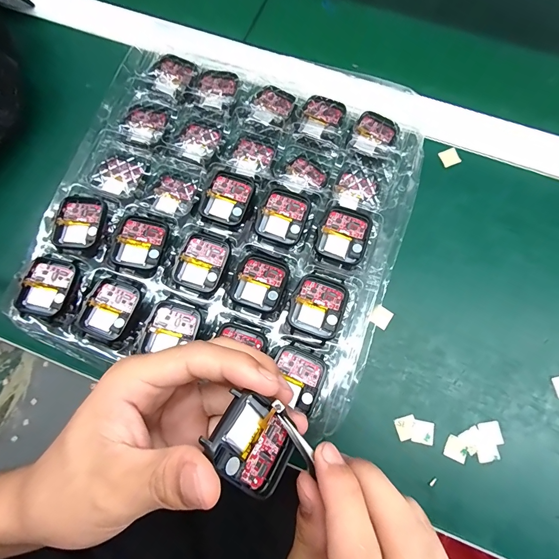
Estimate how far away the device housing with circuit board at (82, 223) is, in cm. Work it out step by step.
Edge pixels: (55, 222), (104, 222)
True size ≈ 3.8 cm
Size in pixels = 104 - 55 = 49 px
Focal length ≈ 320 px
Depth = focal length · true size / size in pixels = 320 · 3.8 / 49 = 24.8 cm
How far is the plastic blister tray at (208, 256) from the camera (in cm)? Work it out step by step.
Edge pixels: (49, 203), (391, 314)
True size ≈ 29.5 cm
Size in pixels = √((391 - 49)² + (314 - 203)²) = 360 px
Depth = focal length · true size / size in pixels = 320 · 29.5 / 360 = 26.2 cm
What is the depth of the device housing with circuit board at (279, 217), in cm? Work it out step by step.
Edge pixels: (290, 192), (274, 241)
True size ≈ 4.1 cm
Size in pixels = √((290 - 274)² + (241 - 192)²) = 52 px
Depth = focal length · true size / size in pixels = 320 · 4.1 / 52 = 25.2 cm
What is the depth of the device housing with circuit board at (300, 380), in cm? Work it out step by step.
Edge pixels: (311, 354), (290, 405)
True size ≈ 3.8 cm
Size in pixels = √((311 - 290)² + (405 - 354)²) = 55 px
Depth = focal length · true size / size in pixels = 320 · 3.8 / 55 = 22.1 cm
